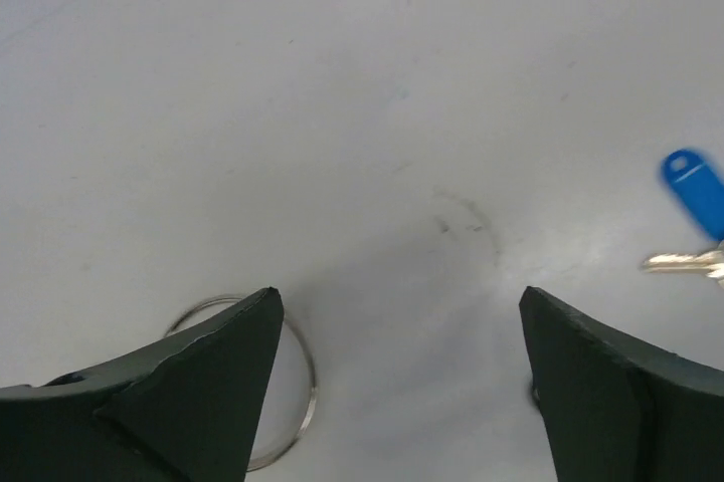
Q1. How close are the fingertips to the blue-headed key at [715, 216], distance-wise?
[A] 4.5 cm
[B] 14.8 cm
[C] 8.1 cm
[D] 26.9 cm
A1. [B]

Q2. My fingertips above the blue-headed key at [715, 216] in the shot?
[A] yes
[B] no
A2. [B]

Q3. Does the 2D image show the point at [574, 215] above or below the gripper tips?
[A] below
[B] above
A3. [B]

